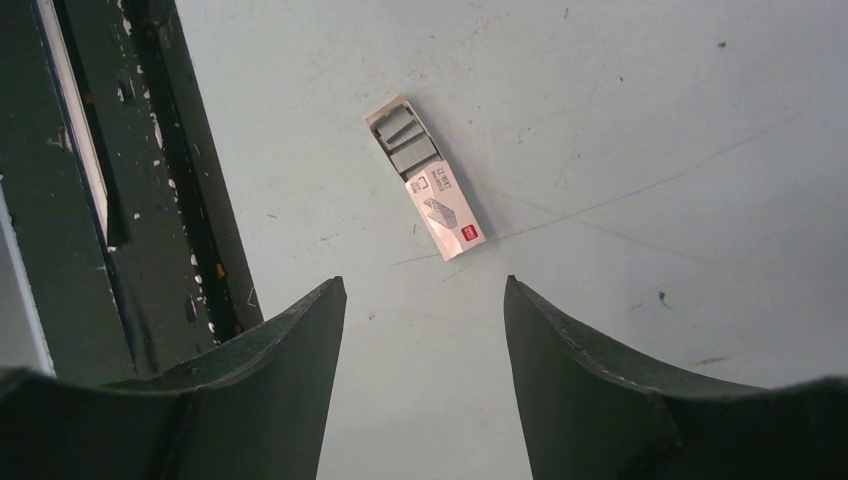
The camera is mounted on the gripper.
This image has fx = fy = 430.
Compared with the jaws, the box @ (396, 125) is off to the left.
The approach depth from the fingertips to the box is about 5.7 in.
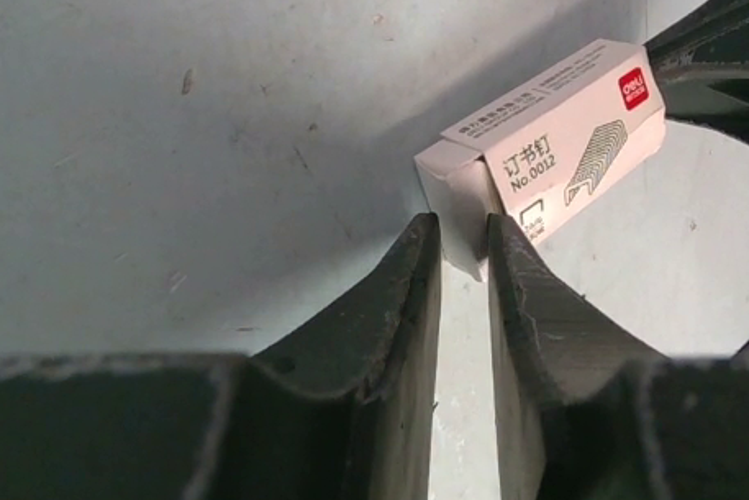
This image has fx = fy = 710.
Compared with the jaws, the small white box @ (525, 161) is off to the right.
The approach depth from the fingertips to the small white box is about 0.5 in.
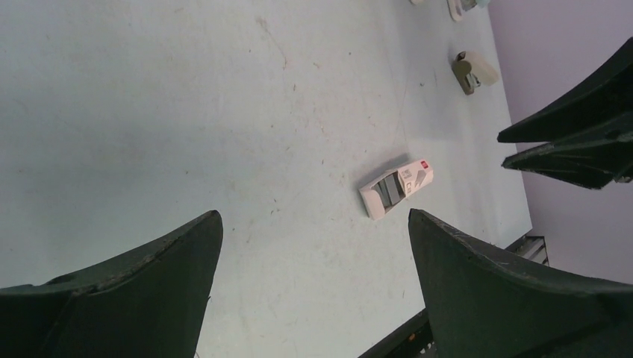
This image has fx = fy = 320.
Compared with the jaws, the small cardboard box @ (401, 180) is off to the right.
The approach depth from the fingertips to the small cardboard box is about 4.4 in.
